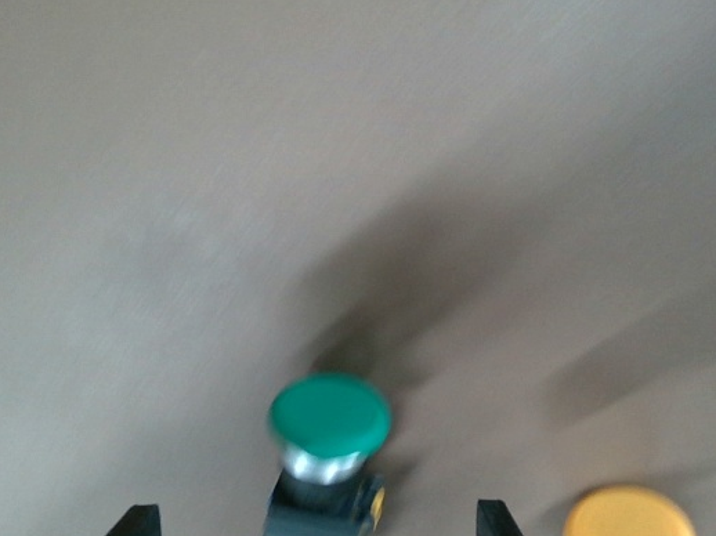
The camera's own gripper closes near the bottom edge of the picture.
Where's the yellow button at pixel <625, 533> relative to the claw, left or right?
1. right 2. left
1
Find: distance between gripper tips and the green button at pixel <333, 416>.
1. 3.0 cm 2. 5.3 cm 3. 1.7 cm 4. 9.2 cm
1
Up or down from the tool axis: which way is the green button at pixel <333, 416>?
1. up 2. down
1
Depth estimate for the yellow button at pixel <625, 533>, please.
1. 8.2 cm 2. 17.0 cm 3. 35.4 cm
2
